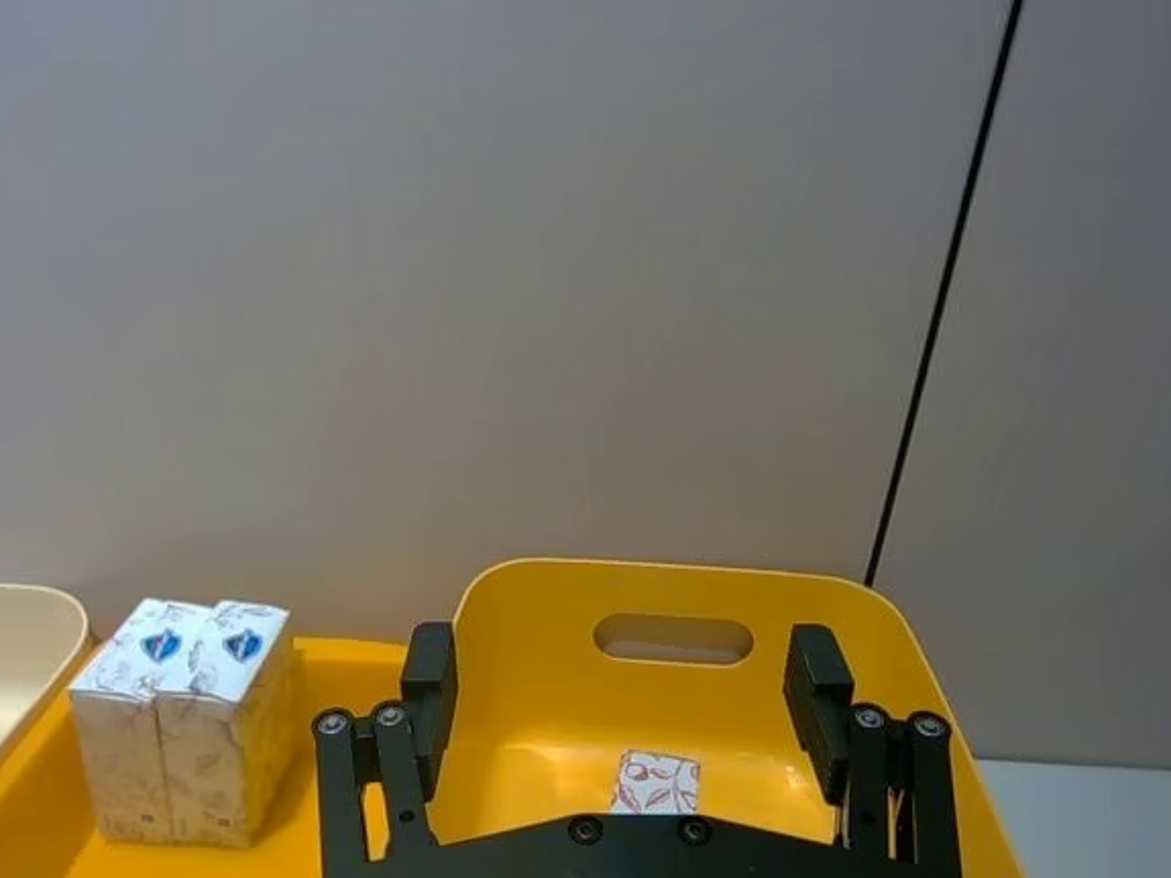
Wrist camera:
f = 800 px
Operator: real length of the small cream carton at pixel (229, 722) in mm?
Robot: Approx. 112 mm.
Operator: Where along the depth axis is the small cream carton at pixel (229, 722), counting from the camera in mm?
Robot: Approx. 329 mm.
